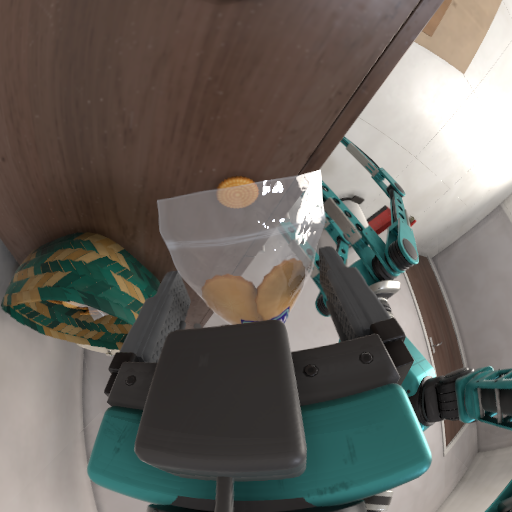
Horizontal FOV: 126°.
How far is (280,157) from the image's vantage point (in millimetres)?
200

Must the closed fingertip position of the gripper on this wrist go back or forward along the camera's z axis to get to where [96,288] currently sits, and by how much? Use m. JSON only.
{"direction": "forward", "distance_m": 0.047}

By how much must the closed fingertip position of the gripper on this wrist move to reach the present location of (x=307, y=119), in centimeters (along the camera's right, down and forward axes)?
(4.7, -12.8, 0.9)

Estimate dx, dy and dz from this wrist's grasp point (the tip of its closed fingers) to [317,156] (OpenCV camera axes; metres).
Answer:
(0.063, -0.110, 0.046)

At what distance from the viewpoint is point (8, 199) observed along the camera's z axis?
0.164 m

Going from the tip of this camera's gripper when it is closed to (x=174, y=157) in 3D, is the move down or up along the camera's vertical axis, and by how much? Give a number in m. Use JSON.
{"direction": "up", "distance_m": 0.102}

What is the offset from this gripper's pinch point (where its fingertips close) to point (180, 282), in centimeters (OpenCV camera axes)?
(-4.8, 0.4, -0.6)

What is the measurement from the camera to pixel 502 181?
1193mm

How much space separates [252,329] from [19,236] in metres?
0.399

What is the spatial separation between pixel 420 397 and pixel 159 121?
0.593m

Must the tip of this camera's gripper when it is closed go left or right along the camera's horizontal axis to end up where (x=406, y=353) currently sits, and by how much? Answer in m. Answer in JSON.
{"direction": "right", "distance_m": 0.059}

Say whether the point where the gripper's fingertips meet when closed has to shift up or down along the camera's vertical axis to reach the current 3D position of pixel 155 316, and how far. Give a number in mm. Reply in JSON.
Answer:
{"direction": "down", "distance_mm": 18}

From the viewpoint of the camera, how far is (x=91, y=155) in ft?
0.530

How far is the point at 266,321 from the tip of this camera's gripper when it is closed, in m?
0.103

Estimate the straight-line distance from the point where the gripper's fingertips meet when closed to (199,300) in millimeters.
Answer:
346

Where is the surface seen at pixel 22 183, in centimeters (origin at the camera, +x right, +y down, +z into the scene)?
(-26.2, -8.1, 15.6)

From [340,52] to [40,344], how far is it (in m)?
0.727

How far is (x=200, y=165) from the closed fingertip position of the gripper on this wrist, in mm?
115

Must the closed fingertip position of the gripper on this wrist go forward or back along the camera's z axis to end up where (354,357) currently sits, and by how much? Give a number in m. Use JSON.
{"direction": "back", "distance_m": 0.095}

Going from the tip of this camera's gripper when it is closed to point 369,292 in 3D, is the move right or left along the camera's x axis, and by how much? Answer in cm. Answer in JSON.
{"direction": "right", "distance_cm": 5.8}
